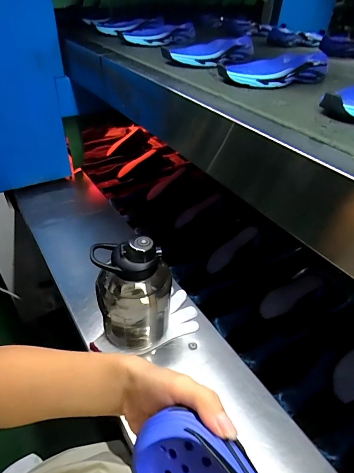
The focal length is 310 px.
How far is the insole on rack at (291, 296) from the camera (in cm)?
72.5
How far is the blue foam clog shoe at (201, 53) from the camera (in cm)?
67.4
